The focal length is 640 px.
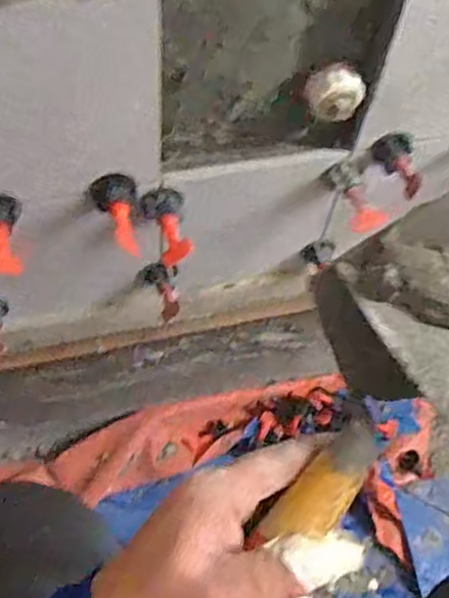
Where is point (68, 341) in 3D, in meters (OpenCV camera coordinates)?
(-0.152, 0.042, 0.612)

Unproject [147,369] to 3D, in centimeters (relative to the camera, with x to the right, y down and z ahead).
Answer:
(-9.7, 8.8, 79.8)

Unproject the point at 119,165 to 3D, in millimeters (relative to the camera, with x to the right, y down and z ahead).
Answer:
(-74, -93, 447)

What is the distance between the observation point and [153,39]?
0.377 m

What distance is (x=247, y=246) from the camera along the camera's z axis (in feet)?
1.874

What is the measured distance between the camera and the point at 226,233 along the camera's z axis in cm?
54.6

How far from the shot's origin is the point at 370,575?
0.857 metres

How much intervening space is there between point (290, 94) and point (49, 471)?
0.605m

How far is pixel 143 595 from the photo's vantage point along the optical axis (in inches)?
10.82

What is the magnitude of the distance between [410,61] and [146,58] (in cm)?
18.1

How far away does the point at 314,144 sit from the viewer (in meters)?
0.499

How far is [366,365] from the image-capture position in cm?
33.5

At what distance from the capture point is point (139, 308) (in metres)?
0.592

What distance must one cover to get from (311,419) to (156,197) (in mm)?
529

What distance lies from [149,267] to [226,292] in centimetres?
8.6

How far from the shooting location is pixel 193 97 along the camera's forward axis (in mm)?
434
